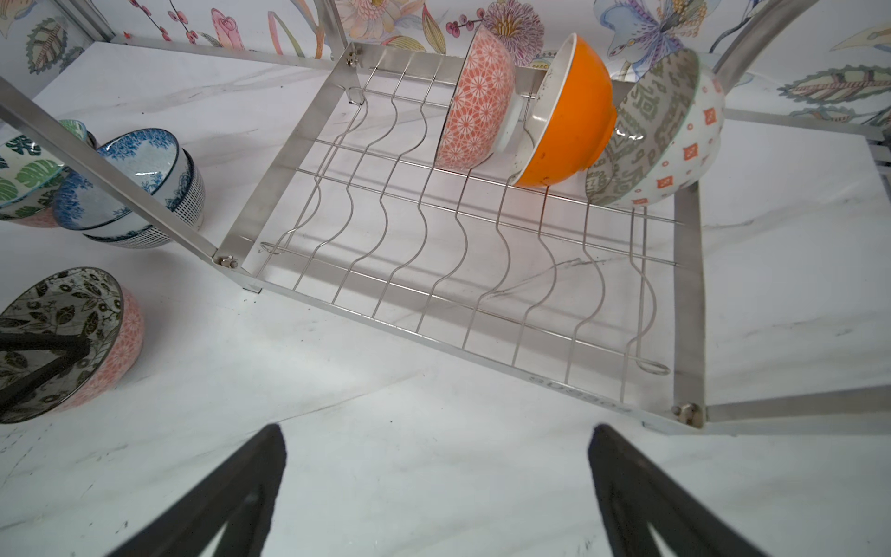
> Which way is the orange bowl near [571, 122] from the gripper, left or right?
right
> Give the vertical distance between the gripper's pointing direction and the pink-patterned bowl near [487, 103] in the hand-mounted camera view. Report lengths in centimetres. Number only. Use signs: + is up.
+8.6
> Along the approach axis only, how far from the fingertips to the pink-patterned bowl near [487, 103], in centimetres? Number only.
20.9
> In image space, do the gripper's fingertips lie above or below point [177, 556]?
above
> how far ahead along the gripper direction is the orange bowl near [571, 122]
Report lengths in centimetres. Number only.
18.3
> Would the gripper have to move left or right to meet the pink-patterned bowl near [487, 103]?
right
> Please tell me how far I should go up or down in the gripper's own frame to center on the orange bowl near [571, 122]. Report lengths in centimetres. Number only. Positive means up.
+7.5
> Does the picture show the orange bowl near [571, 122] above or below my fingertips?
above
